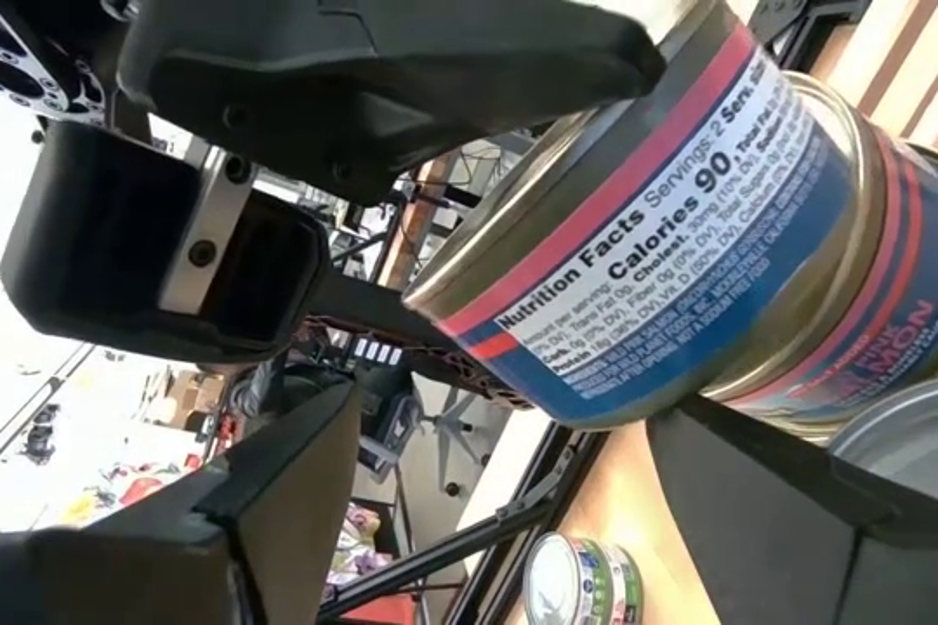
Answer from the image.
the blue-and-red labelled tin at pixel <888, 344> lateral position vs fingertips (cm; positive means left) ... -7.9
the blue-and-red labelled tin at pixel <888, 344> vert. offset from the gripper axis, wrist cam (cm; use signs: + is up) ... 0.9
approach-axis distance from fingertips to the blue-and-red labelled tin at pixel <888, 344> (cm) ... 0.9
